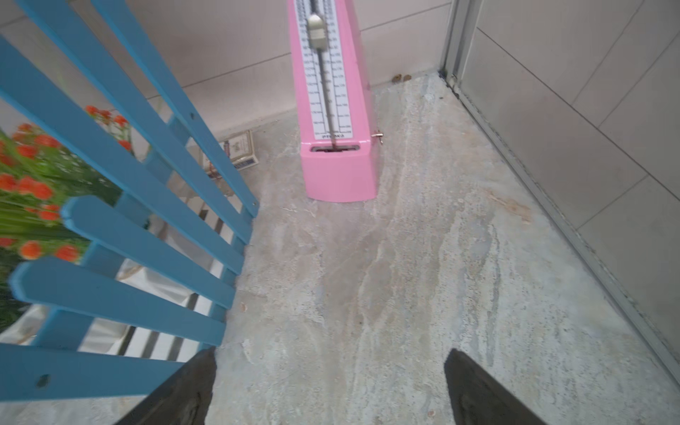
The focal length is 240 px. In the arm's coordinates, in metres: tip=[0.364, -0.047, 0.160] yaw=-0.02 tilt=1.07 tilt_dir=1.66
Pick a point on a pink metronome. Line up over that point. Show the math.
Pink metronome: at (335, 110)
Going straight down, the gripper lands at: (363, 379)
Gap right in the picture ≈ -0.004 m
Gap up in the picture ≈ 0.203 m
Picture right, in the arm's axes = (cos(yaw), sin(yaw)) = (cos(-0.02), sin(-0.02)) = (1.000, -0.020)
Picture up, in the arm's axes = (-sin(yaw), cos(yaw)) = (0.020, 1.000)
Move = gap right * picture right + gap up * picture up = -0.004 * (1.000, -0.020) + 0.203 * (0.020, 1.000) = (0.000, 0.203) m
New position = tip + move = (0.364, -0.047) + (0.000, 0.203) = (0.364, 0.156) m
Length of the move = sqrt(0.000^2 + 0.203^2) = 0.203 m
Lined up to begin with (within 0.02 m)? 0.203 >= 0.02, so no
